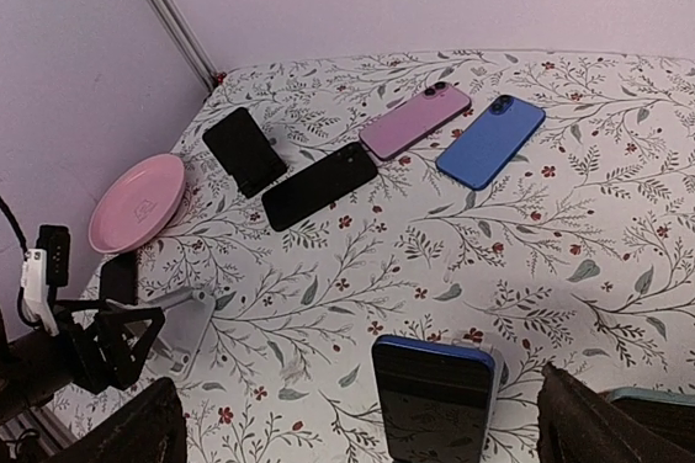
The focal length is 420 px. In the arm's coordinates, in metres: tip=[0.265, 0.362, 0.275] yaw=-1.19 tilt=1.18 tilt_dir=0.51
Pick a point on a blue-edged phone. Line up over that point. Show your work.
Blue-edged phone: at (497, 134)
Spot straight below the gripper: (458, 454)
Error right in the image ~ 0.093 m
Error up in the image ~ 0.337 m
Image right, in the arm's axes = (cos(yaw), sin(yaw)) = (cos(-1.19), sin(-1.19)) = (0.372, -0.928)
Image up, in the arm's axes = (-sin(yaw), cos(yaw)) = (0.928, 0.372)
Move = error right * image right + error up * image up = 0.093 * (0.372, -0.928) + 0.337 * (0.928, 0.372) = (0.347, 0.039) m
Target = tip + move = (0.265, 0.362) + (0.347, 0.039) = (0.612, 0.401) m
Length of the move = sqrt(0.347**2 + 0.039**2) = 0.349 m
Lined up already (within 0.02 m)? 0.349 >= 0.02, so no
